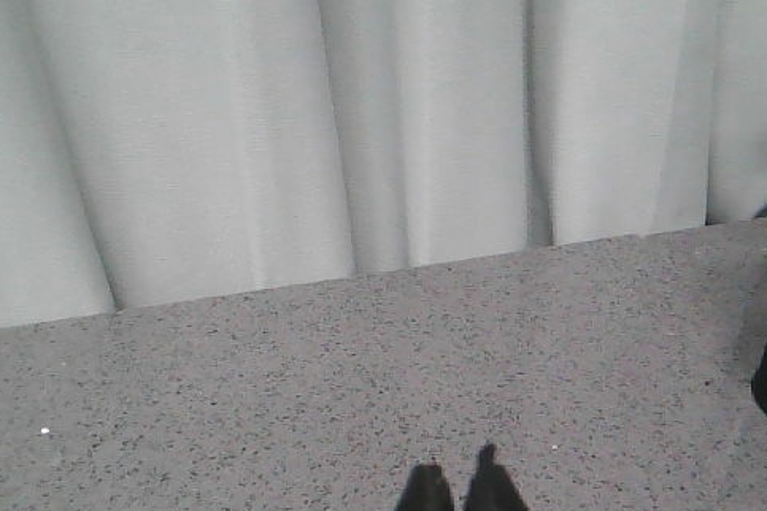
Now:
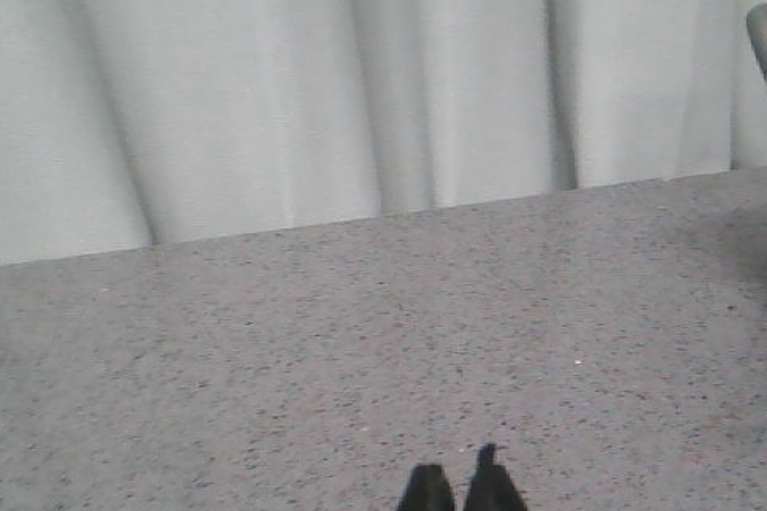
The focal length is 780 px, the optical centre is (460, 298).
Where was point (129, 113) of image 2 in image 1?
[89, 176]
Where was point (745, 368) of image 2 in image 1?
[722, 454]
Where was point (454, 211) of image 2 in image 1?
[429, 271]
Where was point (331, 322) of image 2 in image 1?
[299, 402]
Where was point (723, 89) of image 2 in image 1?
[698, 146]
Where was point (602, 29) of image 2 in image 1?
[577, 90]
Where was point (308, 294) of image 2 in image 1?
[277, 368]
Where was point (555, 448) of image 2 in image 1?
out of view
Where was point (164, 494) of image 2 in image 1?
out of view
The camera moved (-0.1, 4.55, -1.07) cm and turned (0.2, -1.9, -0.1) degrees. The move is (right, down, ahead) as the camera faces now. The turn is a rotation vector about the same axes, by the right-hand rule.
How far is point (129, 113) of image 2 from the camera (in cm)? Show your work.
In image 1: (89, 176)
Lens distortion: small
Without the rotation = (89, 176) rotated by (-0.2, 1.9, 0.1) degrees = (121, 180)
Disparity in y = 180 - 113 = 67 px
Pixels from centre = 180 - 298 = -118 px
Depth = (focal length * move down - pixels from centre * move ahead) / disparity = (780 * 4.55 - (-118) * (-1.07)) / 67 = (3549 - 126.26) / 67 = 3422.74 / 67 = 51.1 cm
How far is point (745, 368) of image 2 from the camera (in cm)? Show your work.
In image 1: (722, 454)
Lens distortion: small
Without the rotation = (722, 454) rotated by (-0.2, 1.9, 0.1) degrees = (751, 459)
Disparity in y = 459 - 368 = 91 px
Pixels from centre = 459 - 298 = 161 px
Depth = (focal length * move down - pixels from centre * move ahead) / disparity = (780 * 4.55 - 161 * (-1.07)) / 91 = (3549 - (-172.27)) / 91 = 3721.27 / 91 = 40.9 cm
